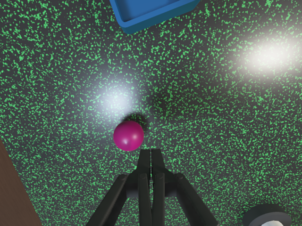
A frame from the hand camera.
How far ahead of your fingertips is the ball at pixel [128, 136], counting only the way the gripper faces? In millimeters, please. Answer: approximately 29 millimetres
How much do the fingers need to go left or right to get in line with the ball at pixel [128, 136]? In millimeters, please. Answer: 27 millimetres to the left
